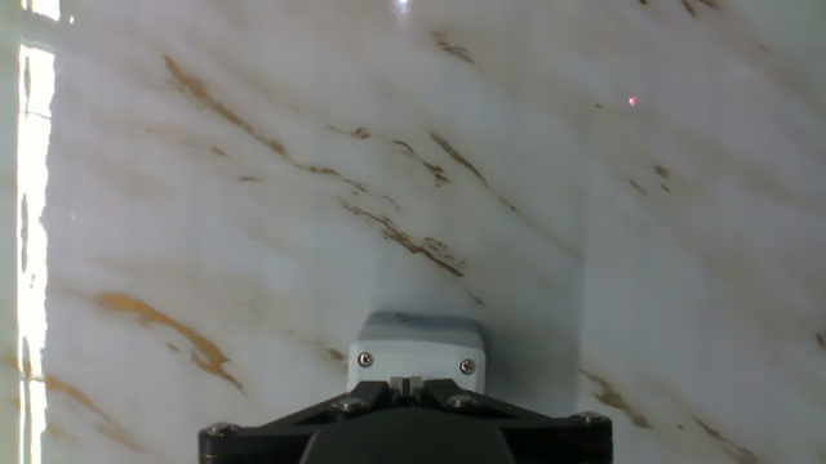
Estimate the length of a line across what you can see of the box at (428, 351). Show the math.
True size ≈ 6.6 cm
Endpoints: (350, 349), (485, 353)
Size in the image = √((485 - 350)² + (353 - 349)²) = 135 px
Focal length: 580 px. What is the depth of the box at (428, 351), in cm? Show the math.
Distance from the camera = focal length · true size / size in the image = 580 · 6.6 / 135 = 28.4 cm
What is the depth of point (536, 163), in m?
0.352
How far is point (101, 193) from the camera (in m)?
0.361
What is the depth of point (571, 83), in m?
0.349
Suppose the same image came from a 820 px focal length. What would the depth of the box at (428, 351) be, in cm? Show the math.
Distance from the camera = focal length · true size / size in the image = 820 · 6.6 / 135 = 40.1 cm
